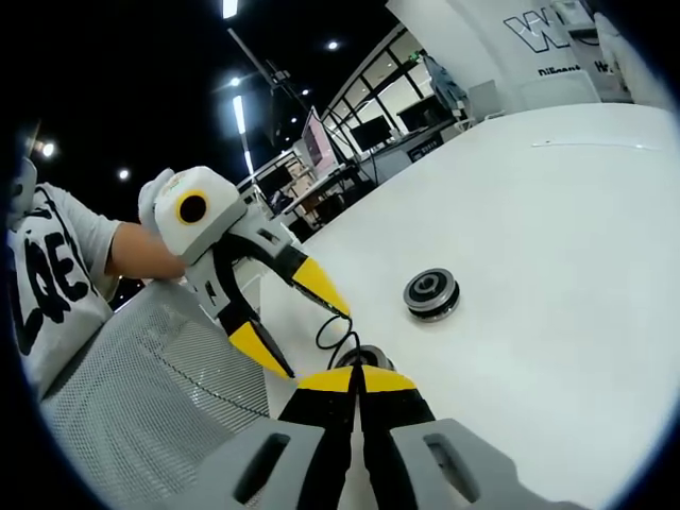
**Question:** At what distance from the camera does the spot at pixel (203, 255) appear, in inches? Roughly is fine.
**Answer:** 7in

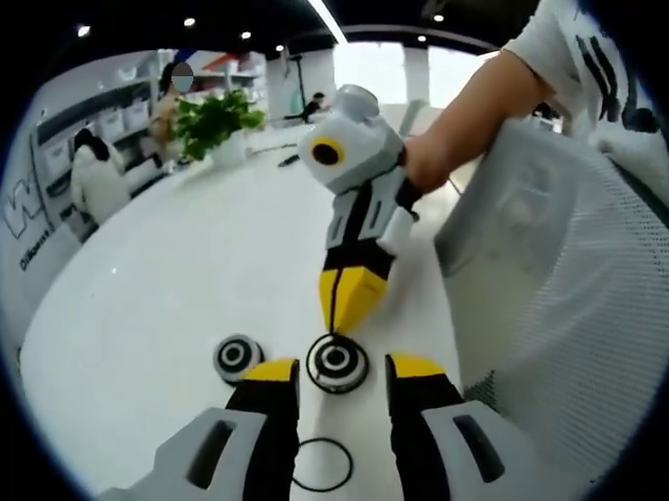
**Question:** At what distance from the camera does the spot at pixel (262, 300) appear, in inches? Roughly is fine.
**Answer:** 8in

